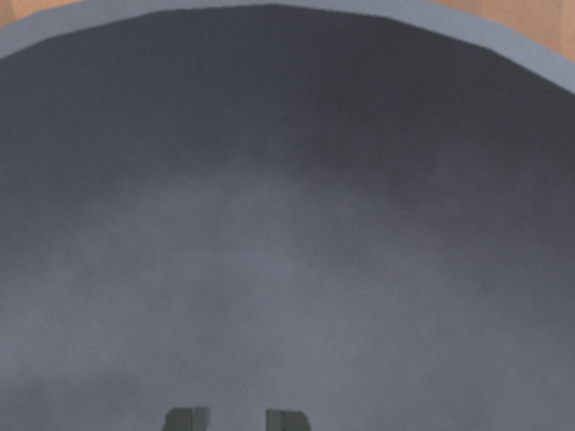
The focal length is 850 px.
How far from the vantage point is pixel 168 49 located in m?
0.103

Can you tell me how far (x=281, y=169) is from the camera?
132mm

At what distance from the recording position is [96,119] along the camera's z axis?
11.5 cm

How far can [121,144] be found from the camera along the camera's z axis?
122 mm

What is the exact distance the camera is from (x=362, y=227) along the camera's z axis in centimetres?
14.1

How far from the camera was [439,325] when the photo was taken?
14.8 centimetres

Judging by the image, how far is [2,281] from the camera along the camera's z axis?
0.432 feet
